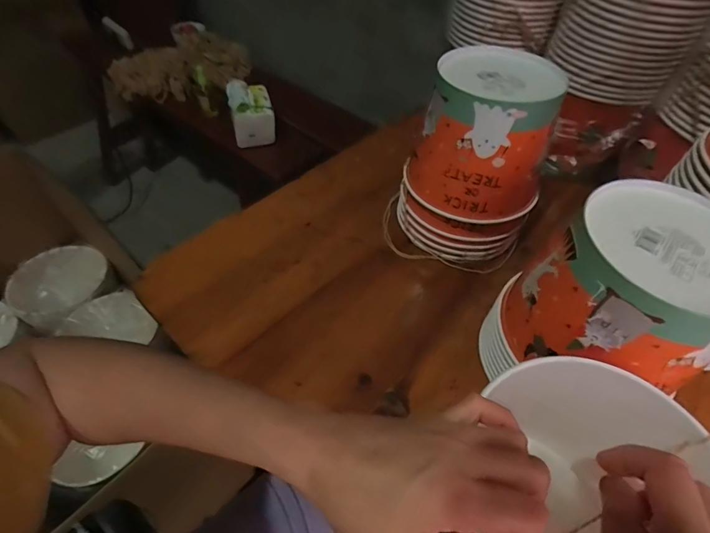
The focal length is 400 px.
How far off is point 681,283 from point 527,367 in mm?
117

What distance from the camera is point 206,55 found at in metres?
1.066

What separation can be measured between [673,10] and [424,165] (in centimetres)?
31.6

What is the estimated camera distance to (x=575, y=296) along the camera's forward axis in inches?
11.46

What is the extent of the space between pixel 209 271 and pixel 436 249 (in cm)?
27.4

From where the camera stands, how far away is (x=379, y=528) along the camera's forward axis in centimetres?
18.5

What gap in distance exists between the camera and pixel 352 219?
21.38 inches

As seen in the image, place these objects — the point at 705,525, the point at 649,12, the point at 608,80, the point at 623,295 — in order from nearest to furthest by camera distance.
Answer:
the point at 705,525 → the point at 623,295 → the point at 649,12 → the point at 608,80

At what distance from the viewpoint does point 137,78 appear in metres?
0.994

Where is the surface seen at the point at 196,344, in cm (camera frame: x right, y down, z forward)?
(-16.2, 7.9, 40.4)

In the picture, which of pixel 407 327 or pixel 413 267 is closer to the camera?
pixel 407 327

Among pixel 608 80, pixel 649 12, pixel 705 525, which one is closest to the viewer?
pixel 705 525

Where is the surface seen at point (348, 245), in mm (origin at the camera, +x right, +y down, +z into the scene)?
(-8, -27, 512)

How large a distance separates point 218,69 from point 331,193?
786 millimetres

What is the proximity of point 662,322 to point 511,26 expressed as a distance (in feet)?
1.511

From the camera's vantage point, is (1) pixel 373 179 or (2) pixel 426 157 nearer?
(2) pixel 426 157

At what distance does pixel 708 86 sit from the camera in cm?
44.2

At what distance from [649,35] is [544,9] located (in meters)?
0.132

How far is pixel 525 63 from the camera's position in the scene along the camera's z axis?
0.422m

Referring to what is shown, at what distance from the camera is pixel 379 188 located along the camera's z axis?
574 mm

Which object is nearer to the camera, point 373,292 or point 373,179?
point 373,292

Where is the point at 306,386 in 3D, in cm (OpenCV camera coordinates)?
(-4.8, 12.1, 39.6)

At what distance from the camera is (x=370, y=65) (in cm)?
124.3
